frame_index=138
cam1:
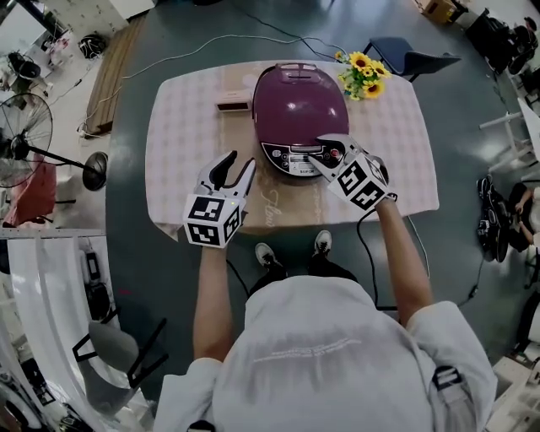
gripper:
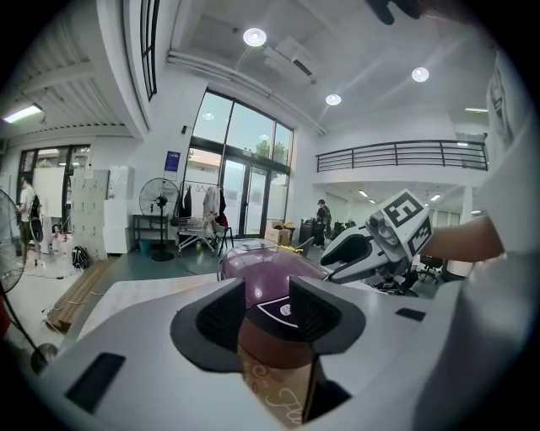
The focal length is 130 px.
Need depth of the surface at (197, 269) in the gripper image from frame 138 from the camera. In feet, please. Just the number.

6.1

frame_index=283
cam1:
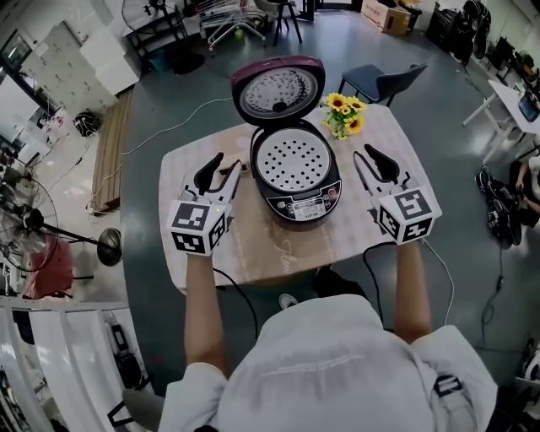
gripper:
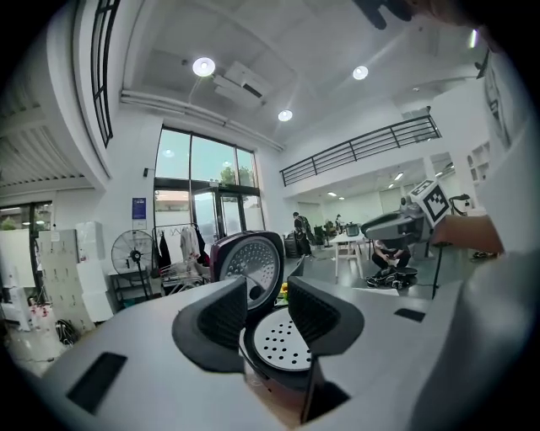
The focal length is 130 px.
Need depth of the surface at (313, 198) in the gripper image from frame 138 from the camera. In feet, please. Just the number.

17.2

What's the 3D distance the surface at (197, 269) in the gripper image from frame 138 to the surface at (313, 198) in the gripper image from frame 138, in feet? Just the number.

16.2

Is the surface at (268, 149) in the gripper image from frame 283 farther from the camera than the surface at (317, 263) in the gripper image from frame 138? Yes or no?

yes

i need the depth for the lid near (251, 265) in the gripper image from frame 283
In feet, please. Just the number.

1.2

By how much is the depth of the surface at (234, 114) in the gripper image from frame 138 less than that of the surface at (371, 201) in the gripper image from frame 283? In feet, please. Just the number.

7.3

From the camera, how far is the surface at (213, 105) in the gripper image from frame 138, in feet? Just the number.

9.2

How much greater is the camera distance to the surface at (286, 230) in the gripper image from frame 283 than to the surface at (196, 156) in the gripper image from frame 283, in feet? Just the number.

6.3

